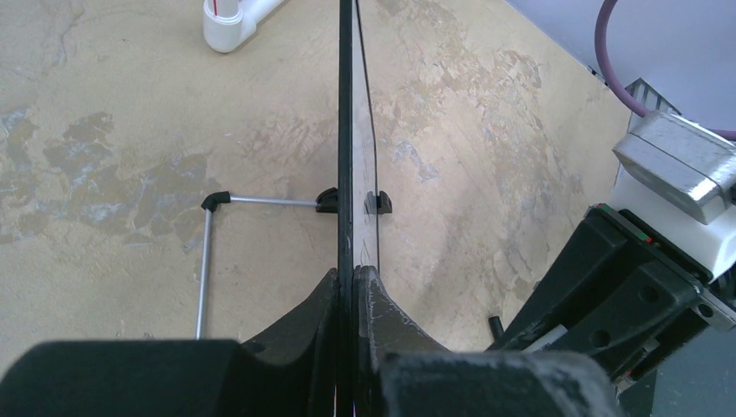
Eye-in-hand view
Query: Should the end effector go left or right so it's aligned with the thin metal rod at 207,213?
Result: left
Query: How much more must the gripper move forward for its fingers to be level with the thin metal rod at 207,213?
Result: roughly 131 mm
